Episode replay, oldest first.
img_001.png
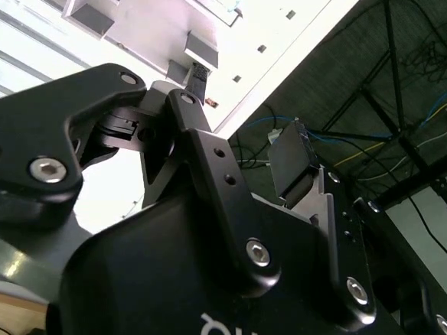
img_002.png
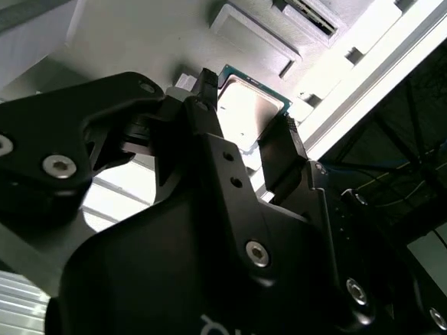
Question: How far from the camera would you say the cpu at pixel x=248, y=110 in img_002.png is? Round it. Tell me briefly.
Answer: That's 15 cm.

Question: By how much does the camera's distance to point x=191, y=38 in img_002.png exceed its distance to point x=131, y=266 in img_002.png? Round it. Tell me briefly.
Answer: Around 13 cm deeper.

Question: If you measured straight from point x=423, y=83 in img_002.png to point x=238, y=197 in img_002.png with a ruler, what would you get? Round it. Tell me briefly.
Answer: ~130 cm

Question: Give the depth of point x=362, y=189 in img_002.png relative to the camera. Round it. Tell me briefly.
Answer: The depth is 141 cm.

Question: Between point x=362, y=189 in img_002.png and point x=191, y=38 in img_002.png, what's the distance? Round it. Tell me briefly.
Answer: Around 141 cm.

